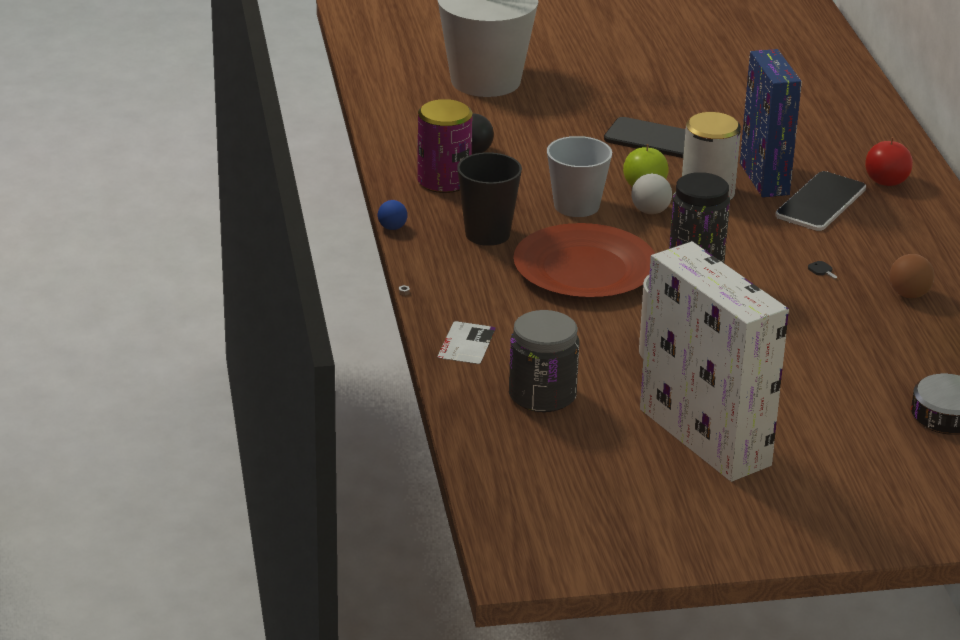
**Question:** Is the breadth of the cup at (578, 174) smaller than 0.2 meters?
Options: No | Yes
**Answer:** Yes

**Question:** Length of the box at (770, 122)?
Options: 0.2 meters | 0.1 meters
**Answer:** 0.2 meters

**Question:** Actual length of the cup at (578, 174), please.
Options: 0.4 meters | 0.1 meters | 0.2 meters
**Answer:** 0.1 meters

